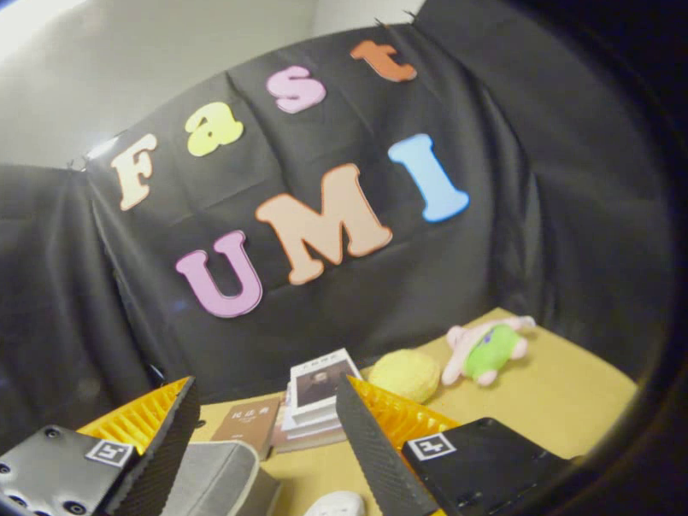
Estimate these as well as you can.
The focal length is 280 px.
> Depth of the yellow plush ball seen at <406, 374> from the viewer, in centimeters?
About 53.5 cm.
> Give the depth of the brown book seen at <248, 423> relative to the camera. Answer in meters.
0.571 m.
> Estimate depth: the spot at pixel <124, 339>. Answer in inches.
I'd say 32.2 in.
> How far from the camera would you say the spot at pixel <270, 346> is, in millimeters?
Roughly 964 mm.
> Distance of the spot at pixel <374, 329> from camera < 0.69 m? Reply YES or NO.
NO
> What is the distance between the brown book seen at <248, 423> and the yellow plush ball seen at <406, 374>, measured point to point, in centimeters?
Close to 42.3 cm.
